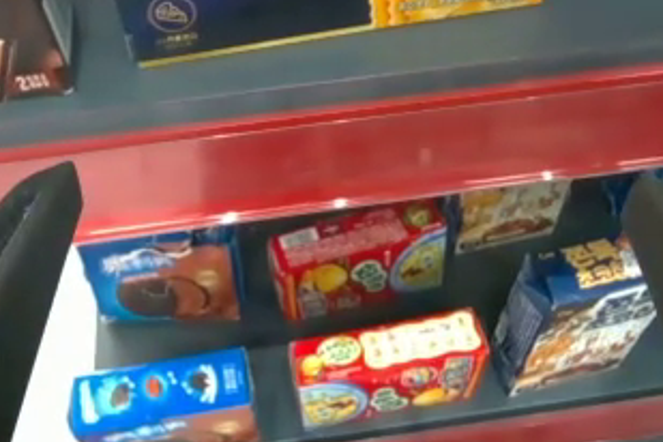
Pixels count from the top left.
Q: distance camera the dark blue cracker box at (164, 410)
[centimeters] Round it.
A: Somewhere near 49 centimeters.
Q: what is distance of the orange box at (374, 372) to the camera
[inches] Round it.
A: Maybe 20 inches.
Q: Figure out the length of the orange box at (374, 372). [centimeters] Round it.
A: About 14 centimeters, I think.
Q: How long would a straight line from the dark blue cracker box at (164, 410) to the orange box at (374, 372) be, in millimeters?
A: Roughly 151 millimeters.
